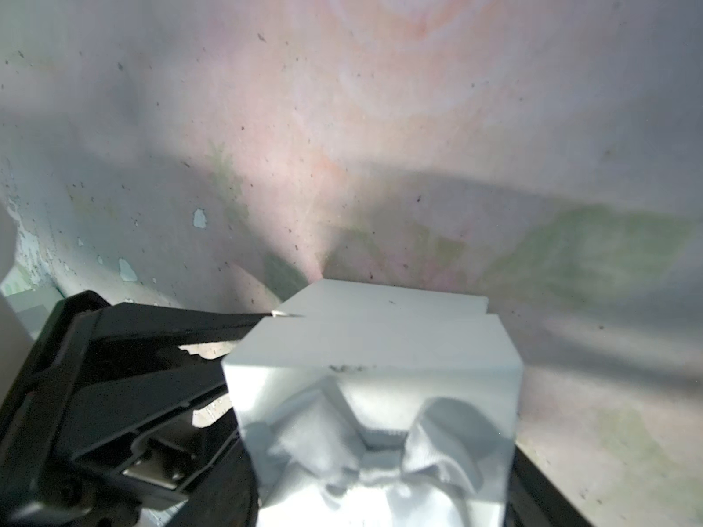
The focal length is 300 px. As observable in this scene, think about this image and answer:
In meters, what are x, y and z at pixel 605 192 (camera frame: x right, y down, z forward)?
(0.071, -0.018, 0.079)

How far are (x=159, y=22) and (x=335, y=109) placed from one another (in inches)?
3.57

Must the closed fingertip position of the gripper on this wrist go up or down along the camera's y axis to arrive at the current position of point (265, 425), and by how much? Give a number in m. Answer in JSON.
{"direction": "up", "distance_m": 0.017}

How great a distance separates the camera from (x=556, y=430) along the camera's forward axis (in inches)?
4.21

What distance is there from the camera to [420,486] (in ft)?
0.22

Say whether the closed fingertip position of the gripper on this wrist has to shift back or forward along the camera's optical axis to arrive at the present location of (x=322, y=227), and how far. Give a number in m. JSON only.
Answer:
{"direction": "forward", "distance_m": 0.034}

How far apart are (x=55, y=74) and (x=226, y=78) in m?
0.13

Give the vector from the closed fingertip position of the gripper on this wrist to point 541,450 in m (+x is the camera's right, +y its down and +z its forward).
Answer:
(0.071, 0.016, 0.019)

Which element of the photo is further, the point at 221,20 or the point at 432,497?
the point at 221,20

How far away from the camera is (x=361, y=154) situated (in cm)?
11.0

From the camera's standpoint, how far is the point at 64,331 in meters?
0.14

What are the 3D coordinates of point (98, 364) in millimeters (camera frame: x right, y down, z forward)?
(-102, 38, 124)

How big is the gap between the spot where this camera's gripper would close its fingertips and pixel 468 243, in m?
0.07

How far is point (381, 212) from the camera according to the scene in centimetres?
11.3

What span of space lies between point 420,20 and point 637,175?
72 millimetres

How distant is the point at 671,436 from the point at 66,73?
1.026 ft

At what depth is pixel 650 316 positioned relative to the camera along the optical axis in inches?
3.25

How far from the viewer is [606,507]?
0.11 metres

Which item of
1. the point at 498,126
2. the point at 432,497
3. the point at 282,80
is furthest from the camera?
the point at 282,80

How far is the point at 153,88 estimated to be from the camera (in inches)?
5.82

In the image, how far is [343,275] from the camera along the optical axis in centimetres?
13.1

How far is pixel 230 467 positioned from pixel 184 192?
132mm

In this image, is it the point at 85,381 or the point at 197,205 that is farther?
the point at 197,205

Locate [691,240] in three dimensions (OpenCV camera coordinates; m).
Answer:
(0.090, -0.006, 0.074)

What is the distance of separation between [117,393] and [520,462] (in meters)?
0.13

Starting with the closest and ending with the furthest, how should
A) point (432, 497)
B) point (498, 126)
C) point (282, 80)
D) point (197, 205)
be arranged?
point (432, 497)
point (498, 126)
point (282, 80)
point (197, 205)
